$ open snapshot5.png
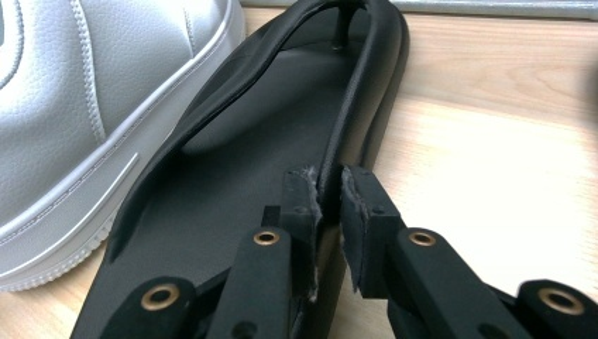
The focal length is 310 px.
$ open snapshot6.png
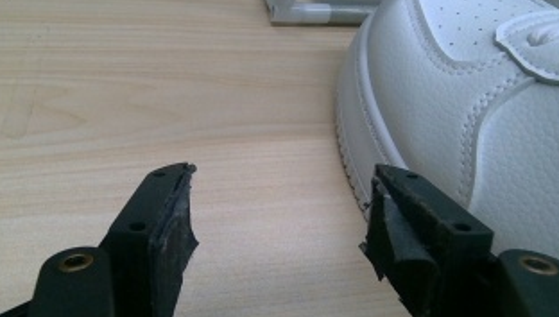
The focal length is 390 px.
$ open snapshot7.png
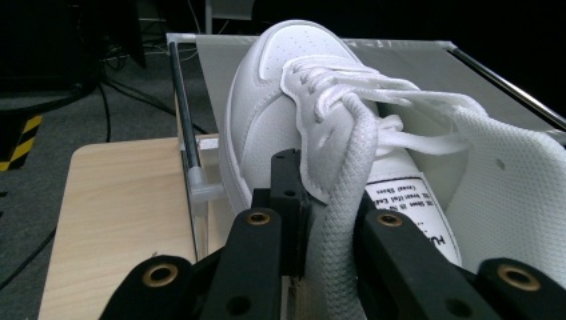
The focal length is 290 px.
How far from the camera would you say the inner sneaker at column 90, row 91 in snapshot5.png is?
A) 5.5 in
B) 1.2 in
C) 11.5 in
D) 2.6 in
A
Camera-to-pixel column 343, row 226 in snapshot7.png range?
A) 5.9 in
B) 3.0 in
B
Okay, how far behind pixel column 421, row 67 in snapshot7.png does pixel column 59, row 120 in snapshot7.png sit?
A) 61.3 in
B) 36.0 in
B
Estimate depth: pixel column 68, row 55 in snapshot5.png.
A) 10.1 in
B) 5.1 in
B
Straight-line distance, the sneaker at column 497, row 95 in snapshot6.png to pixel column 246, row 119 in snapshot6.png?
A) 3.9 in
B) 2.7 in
A
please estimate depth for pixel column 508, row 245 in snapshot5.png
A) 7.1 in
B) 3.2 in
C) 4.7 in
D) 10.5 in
C
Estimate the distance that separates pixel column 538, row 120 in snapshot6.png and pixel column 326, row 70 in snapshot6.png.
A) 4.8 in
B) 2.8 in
A
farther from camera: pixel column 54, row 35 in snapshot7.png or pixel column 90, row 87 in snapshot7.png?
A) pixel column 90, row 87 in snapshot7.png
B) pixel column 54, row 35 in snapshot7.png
A
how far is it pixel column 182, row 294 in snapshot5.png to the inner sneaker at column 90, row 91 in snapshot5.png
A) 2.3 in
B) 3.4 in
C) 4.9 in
C
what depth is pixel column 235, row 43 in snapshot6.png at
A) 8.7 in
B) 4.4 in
A
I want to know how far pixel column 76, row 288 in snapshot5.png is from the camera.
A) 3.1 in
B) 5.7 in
B
